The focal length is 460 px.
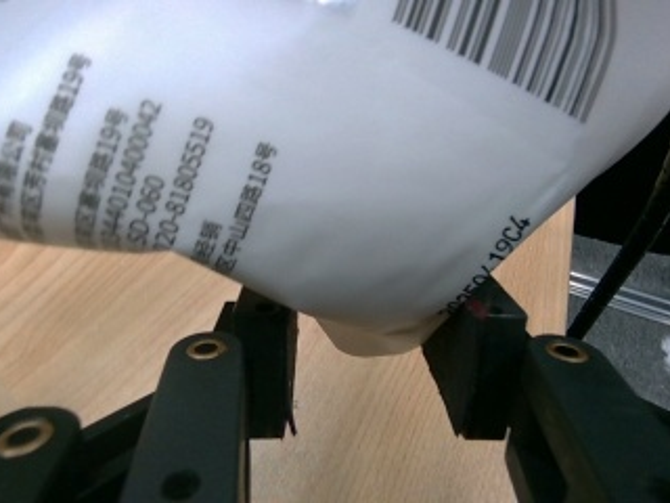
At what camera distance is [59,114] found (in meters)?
0.051

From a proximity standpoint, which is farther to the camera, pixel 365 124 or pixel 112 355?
pixel 112 355

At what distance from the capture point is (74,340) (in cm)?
18.0

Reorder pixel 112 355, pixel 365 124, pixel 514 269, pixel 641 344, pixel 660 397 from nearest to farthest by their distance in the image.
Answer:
pixel 365 124 → pixel 112 355 → pixel 514 269 → pixel 660 397 → pixel 641 344

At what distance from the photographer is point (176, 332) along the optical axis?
0.186 meters

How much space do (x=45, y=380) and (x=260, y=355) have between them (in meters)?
0.139

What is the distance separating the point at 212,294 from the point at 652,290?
3.874 ft

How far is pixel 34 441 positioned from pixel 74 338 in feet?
0.487

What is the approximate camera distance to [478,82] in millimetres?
53

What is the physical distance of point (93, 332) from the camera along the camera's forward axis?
18.3 cm

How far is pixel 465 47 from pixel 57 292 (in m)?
0.207

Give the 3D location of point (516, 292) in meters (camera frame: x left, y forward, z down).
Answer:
(-0.083, 0.214, 0.019)

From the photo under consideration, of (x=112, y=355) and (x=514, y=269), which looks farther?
(x=514, y=269)

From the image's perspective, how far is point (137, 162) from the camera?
0.055 meters

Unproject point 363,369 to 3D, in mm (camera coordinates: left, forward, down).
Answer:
(-11, 178, 46)

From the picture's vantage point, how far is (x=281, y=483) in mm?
143

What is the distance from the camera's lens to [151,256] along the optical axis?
0.225 meters
